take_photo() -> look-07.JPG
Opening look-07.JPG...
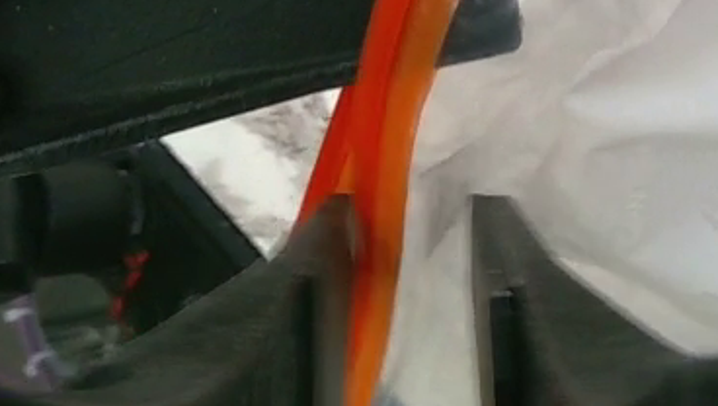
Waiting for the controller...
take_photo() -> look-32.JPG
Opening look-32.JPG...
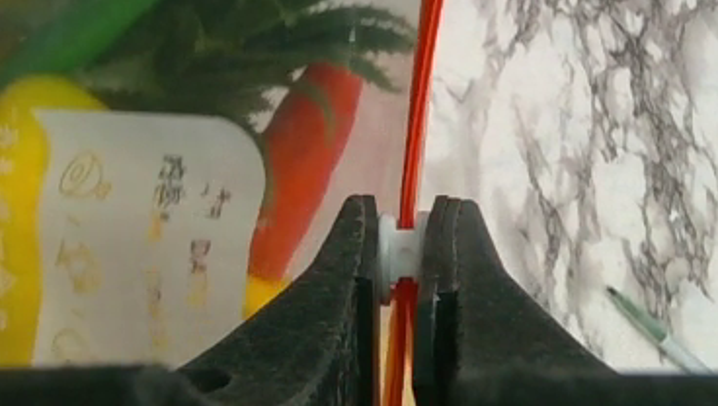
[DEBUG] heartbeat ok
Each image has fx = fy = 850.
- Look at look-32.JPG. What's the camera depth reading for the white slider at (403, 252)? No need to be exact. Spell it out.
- one hundred seventeen millimetres
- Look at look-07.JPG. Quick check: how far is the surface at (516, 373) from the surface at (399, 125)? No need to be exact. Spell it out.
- forty-two millimetres
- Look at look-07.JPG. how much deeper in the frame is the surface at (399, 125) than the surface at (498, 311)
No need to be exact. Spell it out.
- twenty millimetres
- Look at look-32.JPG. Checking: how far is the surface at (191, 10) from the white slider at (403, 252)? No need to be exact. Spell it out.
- ninety-seven millimetres
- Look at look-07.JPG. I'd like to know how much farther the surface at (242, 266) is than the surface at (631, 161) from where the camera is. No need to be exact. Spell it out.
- one hundred sixteen millimetres
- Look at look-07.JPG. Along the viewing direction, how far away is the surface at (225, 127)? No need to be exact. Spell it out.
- four hundred forty-seven millimetres
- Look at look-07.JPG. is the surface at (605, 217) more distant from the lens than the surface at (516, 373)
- yes
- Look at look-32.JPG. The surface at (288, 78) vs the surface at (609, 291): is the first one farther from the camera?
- no
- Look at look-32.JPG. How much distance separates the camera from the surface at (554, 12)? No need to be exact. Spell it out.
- five hundred nineteen millimetres
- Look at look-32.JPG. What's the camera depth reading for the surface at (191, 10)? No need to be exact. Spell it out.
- one hundred eighty-nine millimetres
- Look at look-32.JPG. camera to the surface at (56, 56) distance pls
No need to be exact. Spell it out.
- one hundred ninety-seven millimetres
